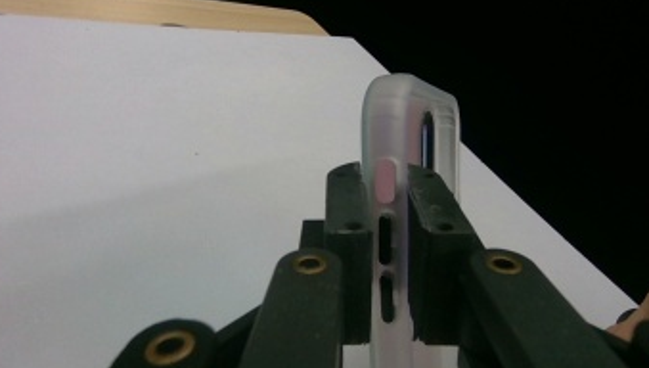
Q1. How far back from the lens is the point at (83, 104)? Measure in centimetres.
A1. 27.1 centimetres

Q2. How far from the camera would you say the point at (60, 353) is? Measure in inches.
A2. 6.8 inches

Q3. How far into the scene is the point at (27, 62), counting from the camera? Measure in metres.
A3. 0.273 metres

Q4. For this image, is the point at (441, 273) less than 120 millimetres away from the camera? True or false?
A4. true

